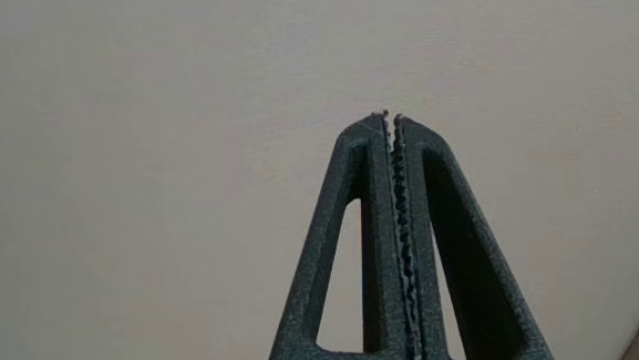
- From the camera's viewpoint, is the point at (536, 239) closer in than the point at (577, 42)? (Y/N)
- N.
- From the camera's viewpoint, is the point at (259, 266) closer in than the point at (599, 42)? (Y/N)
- N.
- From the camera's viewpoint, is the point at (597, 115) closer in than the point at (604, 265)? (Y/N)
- Y.
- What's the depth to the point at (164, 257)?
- 64.1 cm.
